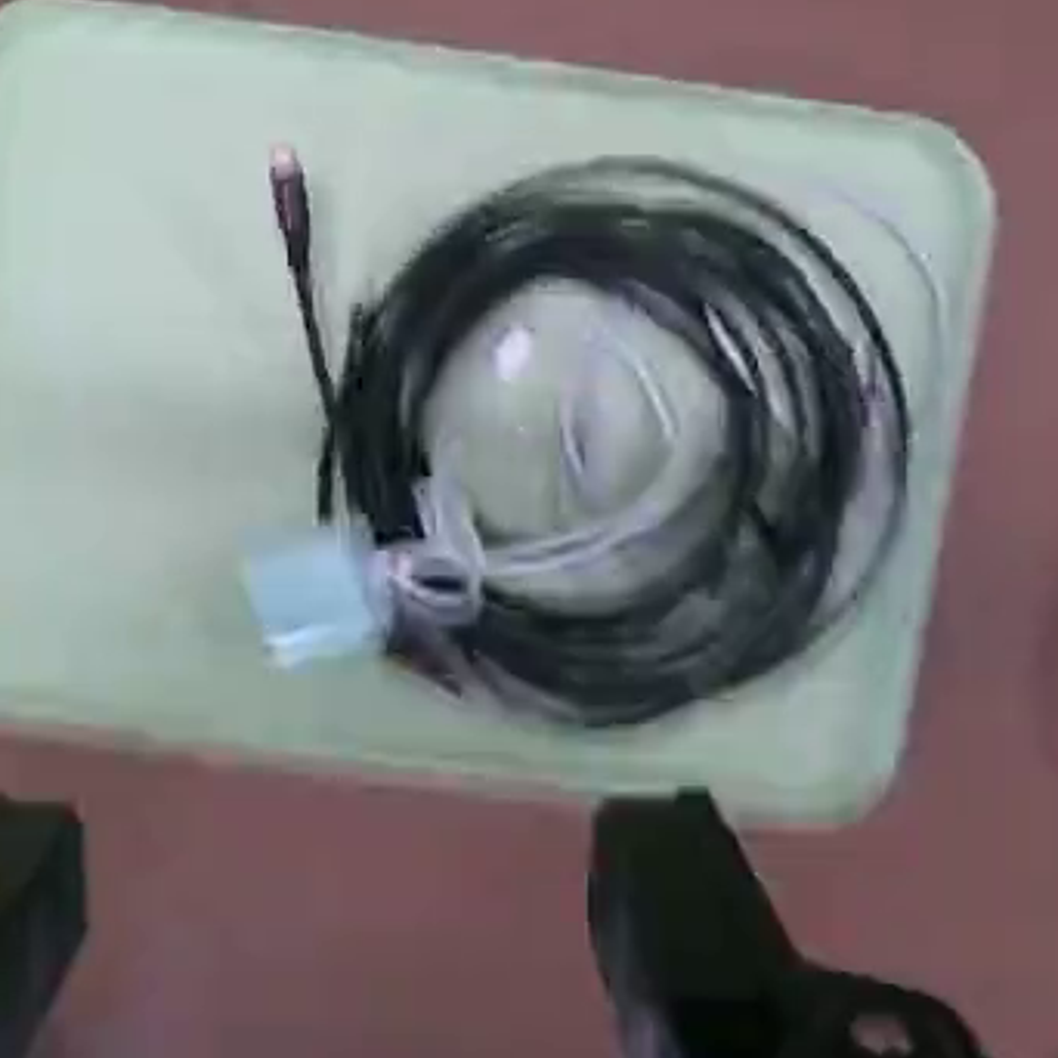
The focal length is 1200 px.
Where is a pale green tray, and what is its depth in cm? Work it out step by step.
Pixel: (119, 428)
Edges: (391, 772), (489, 58)
Apparent size = sqrt((489 - 391)^2 + (772 - 58)^2) = 721 px
Physical size ≈ 27.2 cm
Distance from the camera = focal length * physical size / apparent size = 1200 * 27.2 / 721 = 45.3 cm
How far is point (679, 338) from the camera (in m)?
0.446
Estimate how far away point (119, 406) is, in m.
0.447
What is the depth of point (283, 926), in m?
0.470
